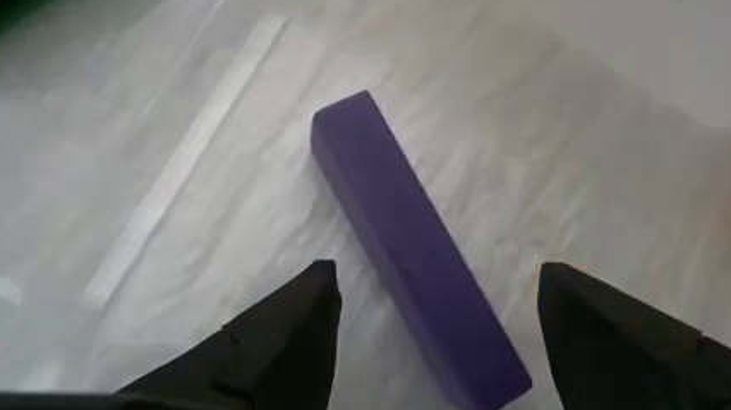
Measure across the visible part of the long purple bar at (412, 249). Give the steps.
True span ~ 7.7 cm
Endpoints: (333, 104), (499, 408)
Span in pixels = sqrt((499 - 333)**2 + (408 - 104)**2) = 346 px
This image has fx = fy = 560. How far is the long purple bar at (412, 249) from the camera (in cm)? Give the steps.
Depth = focal length * true span / span in pixels = 560 * 7.7 / 346 = 12.5 cm
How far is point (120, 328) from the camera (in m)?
0.13
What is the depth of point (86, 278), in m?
0.14
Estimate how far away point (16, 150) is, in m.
0.14
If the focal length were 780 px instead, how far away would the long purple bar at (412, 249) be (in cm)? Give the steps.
Depth = focal length * true span / span in pixels = 780 * 7.7 / 346 = 17.4 cm
